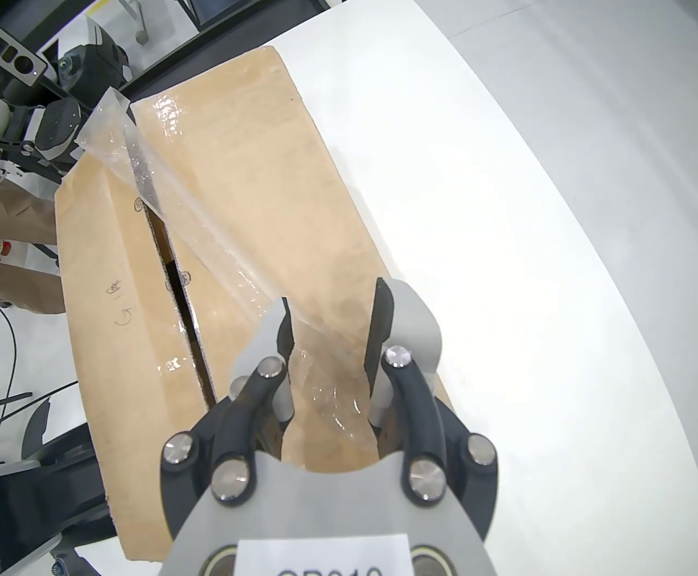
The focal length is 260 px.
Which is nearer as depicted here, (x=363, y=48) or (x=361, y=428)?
(x=361, y=428)

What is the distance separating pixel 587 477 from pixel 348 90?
543mm

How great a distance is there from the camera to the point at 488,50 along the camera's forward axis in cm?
97.1

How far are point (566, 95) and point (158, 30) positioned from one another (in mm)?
1971

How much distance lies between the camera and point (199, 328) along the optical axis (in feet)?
0.542

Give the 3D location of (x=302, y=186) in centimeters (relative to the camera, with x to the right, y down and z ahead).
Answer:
(-2.7, -6.5, 17.2)

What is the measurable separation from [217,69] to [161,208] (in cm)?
12.3

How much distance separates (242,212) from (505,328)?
282mm

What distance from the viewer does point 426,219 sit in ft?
1.038

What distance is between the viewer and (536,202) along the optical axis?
0.295 metres

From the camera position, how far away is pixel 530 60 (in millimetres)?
936

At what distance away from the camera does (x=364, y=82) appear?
1.184 feet

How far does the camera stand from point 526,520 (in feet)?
0.824

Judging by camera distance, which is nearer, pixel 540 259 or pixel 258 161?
pixel 258 161

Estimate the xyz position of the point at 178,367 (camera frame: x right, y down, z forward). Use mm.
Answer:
(-104, 51, 165)

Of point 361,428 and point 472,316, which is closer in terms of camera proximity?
point 361,428

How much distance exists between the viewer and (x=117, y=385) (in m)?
0.174
